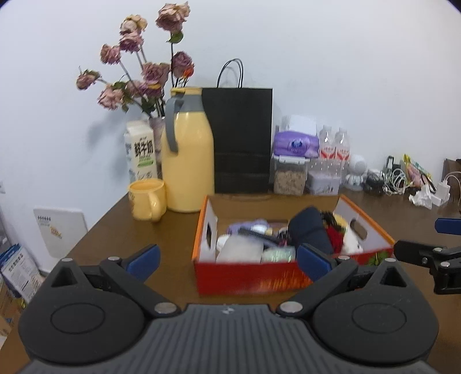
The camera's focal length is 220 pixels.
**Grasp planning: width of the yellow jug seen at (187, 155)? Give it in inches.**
The yellow jug seen at (187, 155): about 5.3 inches.

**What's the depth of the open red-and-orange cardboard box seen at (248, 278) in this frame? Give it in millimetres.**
Estimated at 272 millimetres.

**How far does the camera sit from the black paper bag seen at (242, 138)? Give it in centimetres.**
62.6 centimetres, roughly.

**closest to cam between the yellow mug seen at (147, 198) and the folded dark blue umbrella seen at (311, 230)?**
The folded dark blue umbrella is nearer.

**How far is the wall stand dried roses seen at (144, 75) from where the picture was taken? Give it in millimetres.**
Maybe 463 millimetres.

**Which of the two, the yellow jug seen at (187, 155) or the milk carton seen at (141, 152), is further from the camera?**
The milk carton.

